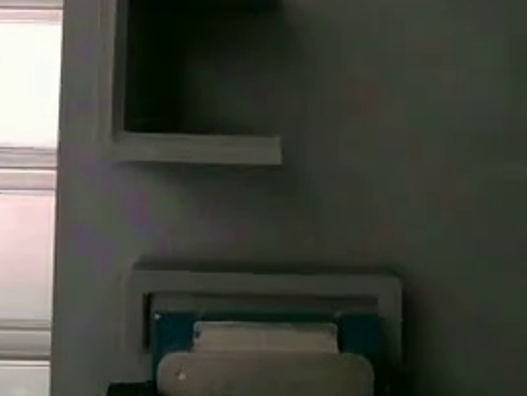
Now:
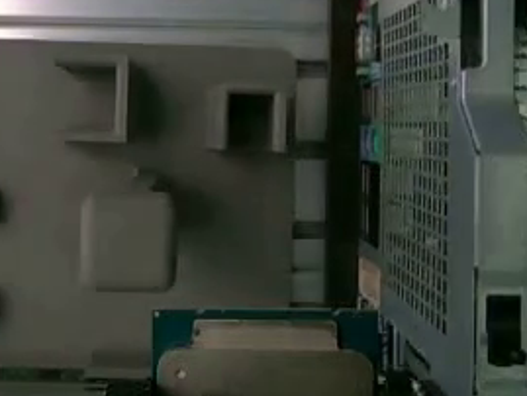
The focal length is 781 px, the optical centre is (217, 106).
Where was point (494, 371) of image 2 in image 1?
out of view
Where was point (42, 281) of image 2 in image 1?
out of view
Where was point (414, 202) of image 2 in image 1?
out of view
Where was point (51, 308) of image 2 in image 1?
out of view
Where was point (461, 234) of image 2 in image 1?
out of view
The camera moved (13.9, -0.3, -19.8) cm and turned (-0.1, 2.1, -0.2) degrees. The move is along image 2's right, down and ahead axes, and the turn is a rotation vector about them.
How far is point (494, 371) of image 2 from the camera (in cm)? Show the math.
Match in image 1: out of view, so can't triangulate
Depth ~ 21.5 cm
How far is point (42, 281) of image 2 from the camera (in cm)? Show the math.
Match in image 1: out of view, so can't triangulate
Depth ~ 37.3 cm
